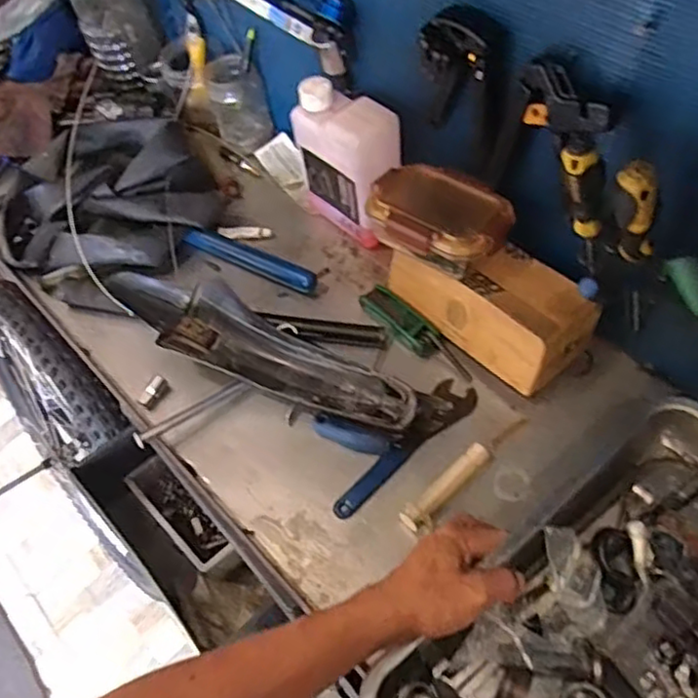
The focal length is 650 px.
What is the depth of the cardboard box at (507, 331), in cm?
71.3
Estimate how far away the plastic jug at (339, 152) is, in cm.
77.6
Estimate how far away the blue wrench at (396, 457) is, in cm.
67.0
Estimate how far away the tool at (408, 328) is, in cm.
73.8
